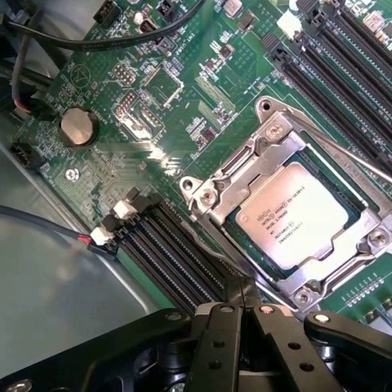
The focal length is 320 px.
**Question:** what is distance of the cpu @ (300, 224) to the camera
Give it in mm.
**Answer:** It's about 151 mm away.

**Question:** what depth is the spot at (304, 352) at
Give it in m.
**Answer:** Looks like 0.07 m.

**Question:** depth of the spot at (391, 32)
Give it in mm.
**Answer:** I'd say 136 mm.

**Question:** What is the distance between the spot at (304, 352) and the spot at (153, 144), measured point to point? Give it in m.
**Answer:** Around 0.13 m.

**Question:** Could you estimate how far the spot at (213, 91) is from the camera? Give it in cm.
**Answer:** Depth: 16 cm.

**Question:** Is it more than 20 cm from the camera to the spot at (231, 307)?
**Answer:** nope

